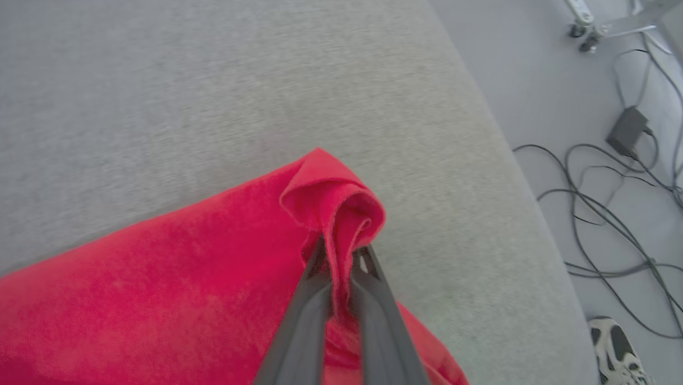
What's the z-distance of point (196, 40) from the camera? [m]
0.191 m
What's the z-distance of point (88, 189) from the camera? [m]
0.149 m
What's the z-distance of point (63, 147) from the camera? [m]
0.153 m
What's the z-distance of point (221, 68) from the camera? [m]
0.187 m
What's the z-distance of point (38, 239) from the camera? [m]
0.137 m
